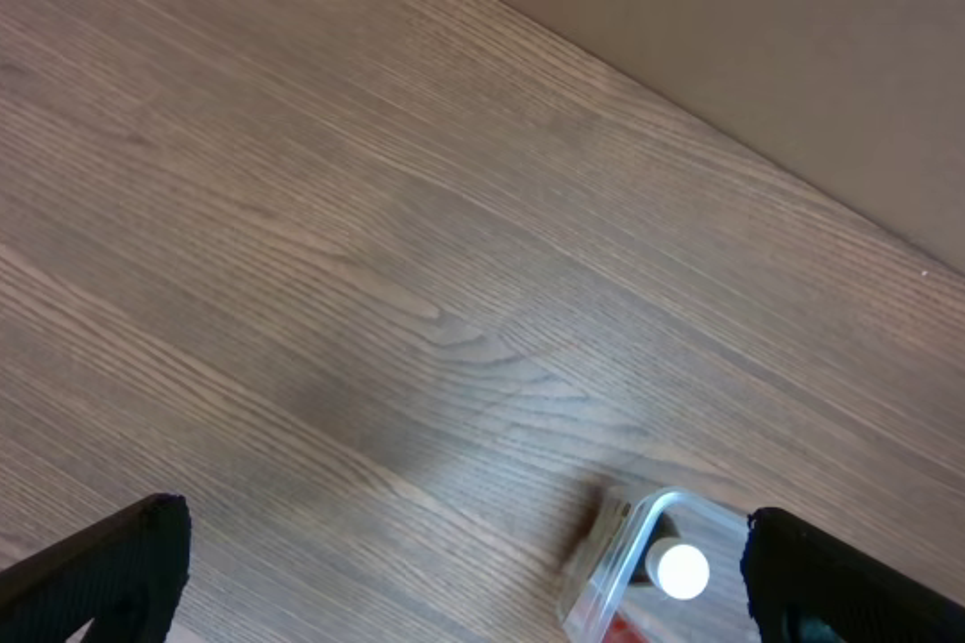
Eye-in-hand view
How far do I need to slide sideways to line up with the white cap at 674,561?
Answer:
right 12 centimetres
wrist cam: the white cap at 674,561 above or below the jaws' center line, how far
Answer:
down 19 centimetres
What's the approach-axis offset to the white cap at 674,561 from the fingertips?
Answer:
16 centimetres
